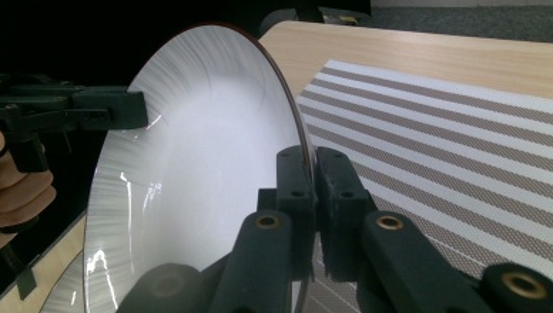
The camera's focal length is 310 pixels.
In this image, the depth of the placemat at pixel (466,145) is roughly 26.7 cm.
From the viewpoint of this photo, the spot at pixel (528,148) is 24.5 cm away.
Of the spot at pixel (301,63) and the spot at pixel (123,280), the shallower in depth is the spot at pixel (123,280).
Out of the spot at pixel (140,105) and the spot at pixel (388,6), the one further from the camera is the spot at pixel (388,6).
The z-distance from the camera to the spot at pixel (519,242) is 21.1 cm.
distance from the spot at pixel (136,144) to the placemat at pixel (466,145) is roughly 26.9 cm
